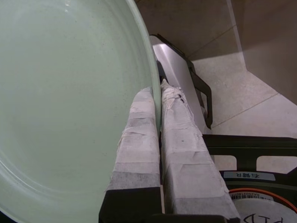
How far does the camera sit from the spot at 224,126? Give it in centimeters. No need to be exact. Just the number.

114

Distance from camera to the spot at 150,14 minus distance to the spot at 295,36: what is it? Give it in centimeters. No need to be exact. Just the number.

78

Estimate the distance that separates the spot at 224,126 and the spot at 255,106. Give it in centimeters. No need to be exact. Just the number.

16

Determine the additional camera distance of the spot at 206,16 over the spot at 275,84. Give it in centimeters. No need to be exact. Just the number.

52

